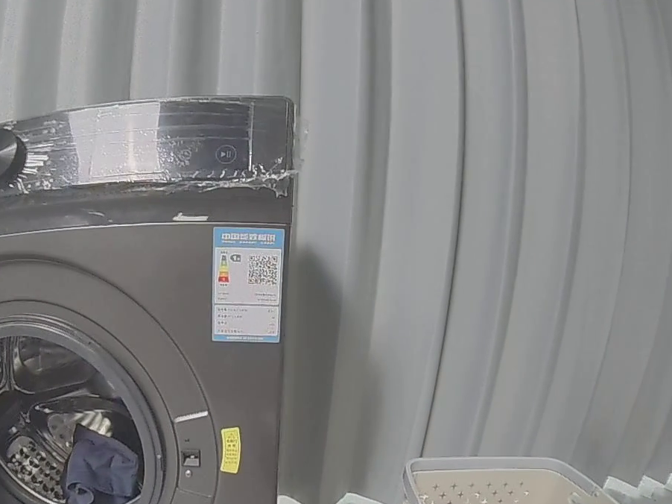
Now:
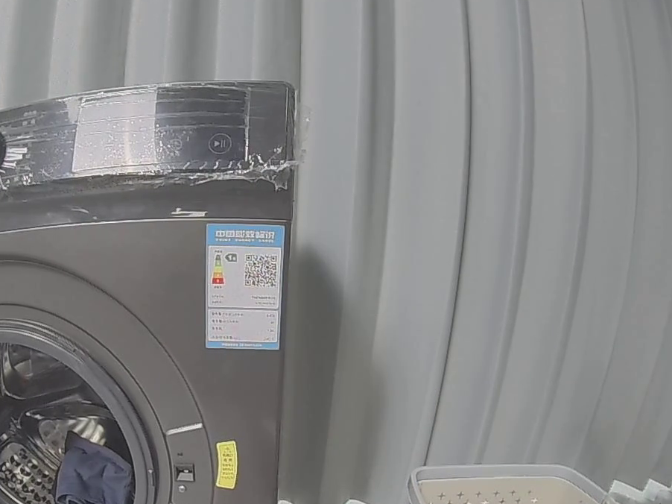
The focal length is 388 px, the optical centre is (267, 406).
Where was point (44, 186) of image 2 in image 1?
[63, 190]
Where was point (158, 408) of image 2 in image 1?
[166, 397]
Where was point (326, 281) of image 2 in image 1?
[325, 279]
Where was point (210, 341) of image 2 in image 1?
[216, 334]
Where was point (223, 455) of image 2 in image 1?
[228, 441]
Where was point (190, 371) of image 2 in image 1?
[197, 362]
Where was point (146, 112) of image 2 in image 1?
[158, 124]
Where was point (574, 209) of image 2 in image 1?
[567, 211]
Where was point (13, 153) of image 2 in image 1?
[34, 160]
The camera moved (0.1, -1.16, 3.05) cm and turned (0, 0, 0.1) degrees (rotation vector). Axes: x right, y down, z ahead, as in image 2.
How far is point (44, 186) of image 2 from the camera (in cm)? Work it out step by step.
In image 1: (63, 190)
Lens distortion: too large to triangulate
Estimated depth ≈ 28.8 cm
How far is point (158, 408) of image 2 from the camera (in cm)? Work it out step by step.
In image 1: (166, 397)
Lens distortion: small
Corrected for the turn = (166, 397) rotated by (0, 0, -0.1) degrees = (166, 397)
Disparity in y = 397 - 408 = -11 px
Pixels from centre = 397 - 406 = -9 px
Depth = (focal length × move down - pixels from centre × move ahead) / disparity = (388 × (-1.16) - (-9) × 3.05) / (-11) = (-450.08 - (-27.45)) / (-11) = -422.63 / (-11) = 38.4 cm
